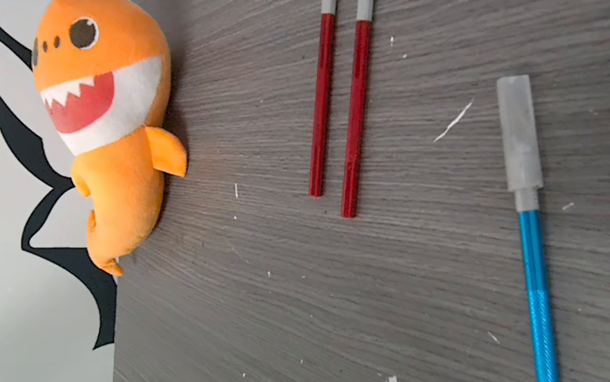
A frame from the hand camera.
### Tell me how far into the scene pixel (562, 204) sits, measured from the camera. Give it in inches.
7.0

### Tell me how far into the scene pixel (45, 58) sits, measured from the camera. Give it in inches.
16.5

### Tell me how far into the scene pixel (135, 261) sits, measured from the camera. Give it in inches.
21.3

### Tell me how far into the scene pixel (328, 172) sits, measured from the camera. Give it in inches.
11.4

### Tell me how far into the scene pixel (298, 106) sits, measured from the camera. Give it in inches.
12.5

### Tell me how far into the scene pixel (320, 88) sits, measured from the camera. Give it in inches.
11.3

